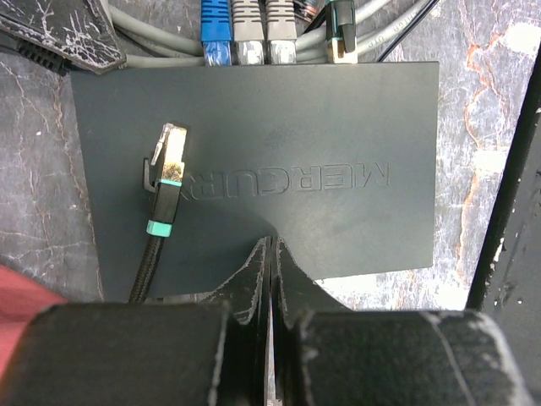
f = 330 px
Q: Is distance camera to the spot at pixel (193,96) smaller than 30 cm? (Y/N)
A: Y
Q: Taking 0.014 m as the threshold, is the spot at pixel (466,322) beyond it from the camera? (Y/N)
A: Y
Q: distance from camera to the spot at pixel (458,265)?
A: 19.8 cm
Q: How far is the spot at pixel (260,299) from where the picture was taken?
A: 8.5 cm
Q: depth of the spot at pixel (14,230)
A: 16.7 cm
